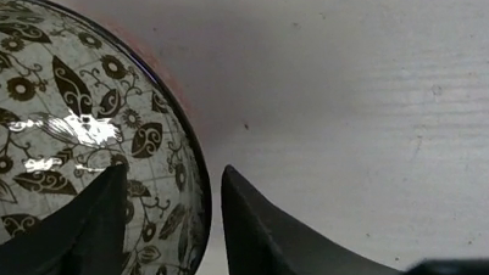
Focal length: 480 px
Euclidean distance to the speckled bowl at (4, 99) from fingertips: 3.0 in.
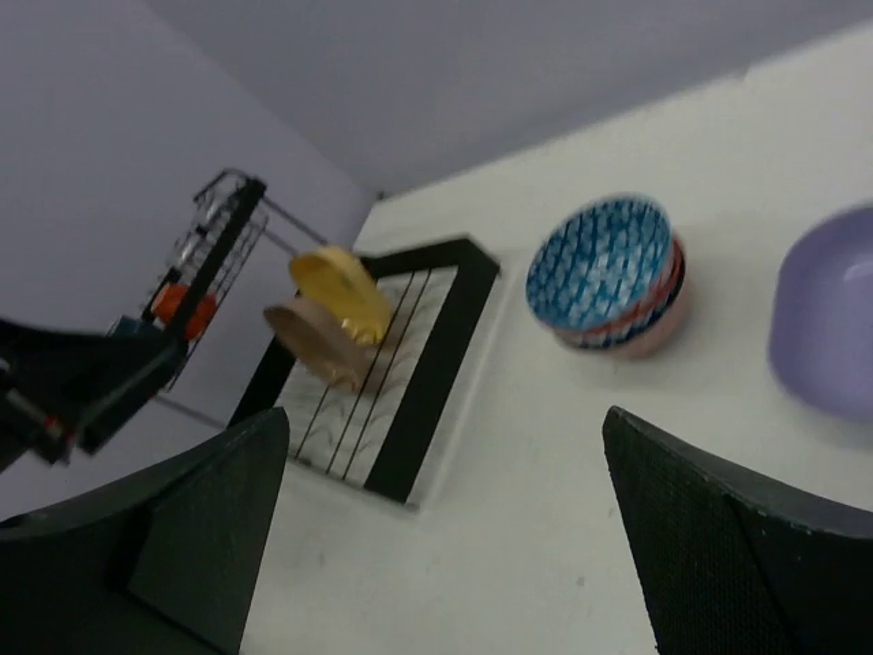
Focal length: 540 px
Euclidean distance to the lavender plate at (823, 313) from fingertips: 12.2 in.
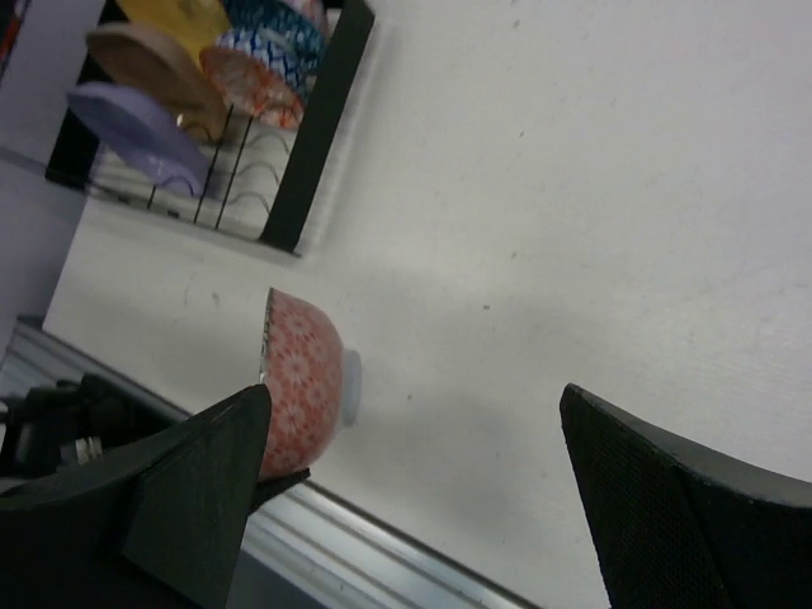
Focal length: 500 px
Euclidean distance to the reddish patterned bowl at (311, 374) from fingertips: 5.1 in.
